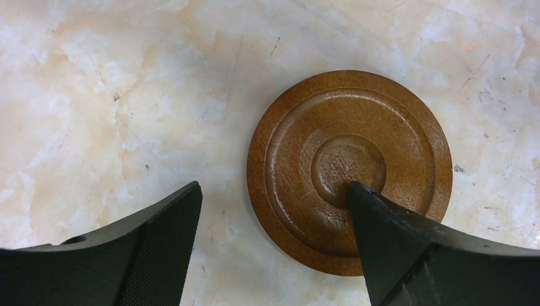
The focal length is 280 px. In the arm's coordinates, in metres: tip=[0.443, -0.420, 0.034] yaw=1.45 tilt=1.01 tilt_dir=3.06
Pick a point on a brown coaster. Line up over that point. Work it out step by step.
Brown coaster: pixel (348, 129)
Going straight down, the gripper lands at: (274, 188)
Error right in the picture ≈ 0.040 m
Error up in the picture ≈ 0.032 m
Picture right, in the arm's axes = (cos(yaw), sin(yaw)) = (cos(1.45), sin(1.45)) = (0.121, 0.993)
Picture up, in the arm's axes = (-sin(yaw), cos(yaw)) = (-0.993, 0.121)
Move = error right * picture right + error up * picture up = 0.040 * (0.121, 0.993) + 0.032 * (-0.993, 0.121) = (-0.027, 0.044) m
New position = tip + move = (0.443, -0.420) + (-0.027, 0.044) = (0.416, -0.376) m
Length of the move = sqrt((-0.027)^2 + 0.044^2) = 0.052 m
Lined up before the move (within 0.02 m)? 0.052 >= 0.02, so no
